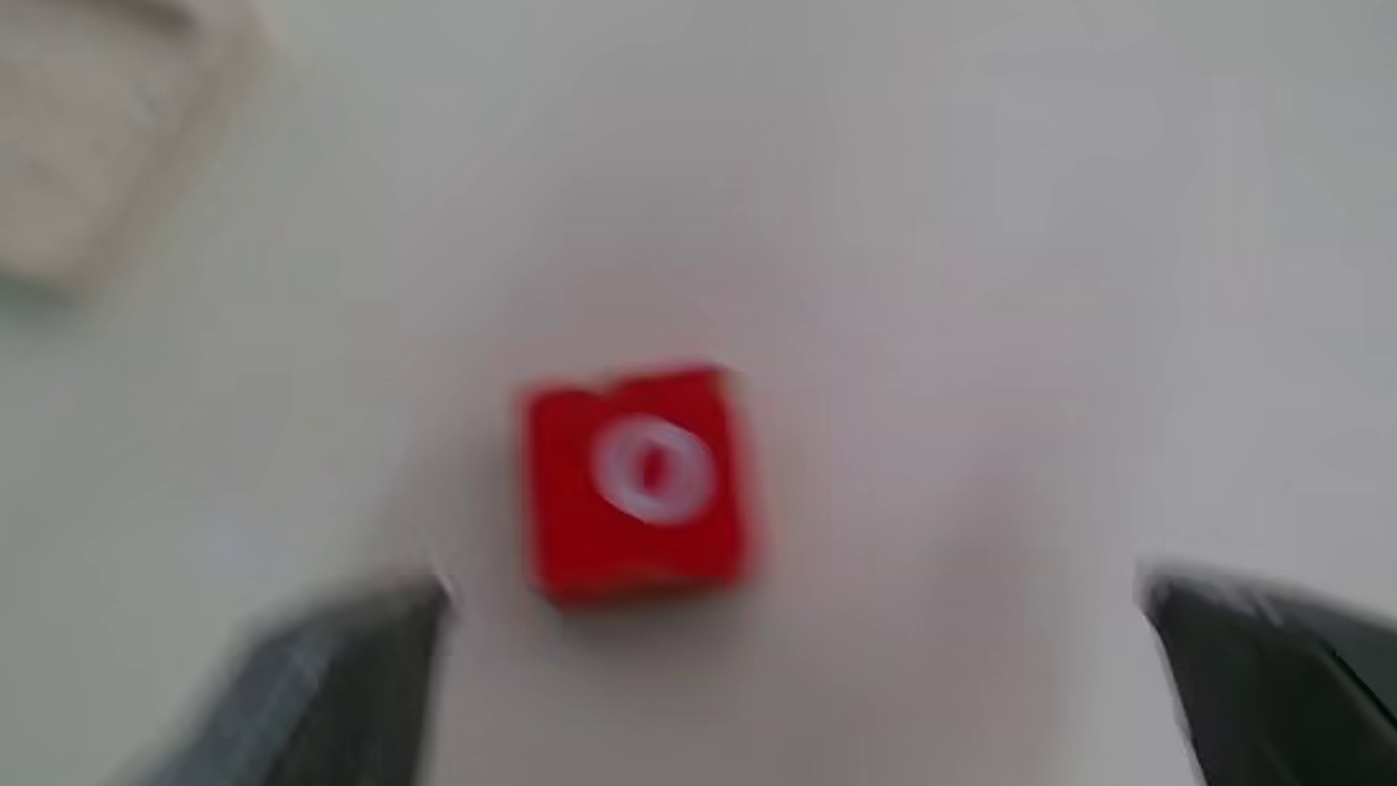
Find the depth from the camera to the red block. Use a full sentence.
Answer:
As far as I can tell, the red block is 140 mm from the camera.
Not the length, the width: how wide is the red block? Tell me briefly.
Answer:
The red block has a width of 30 mm.
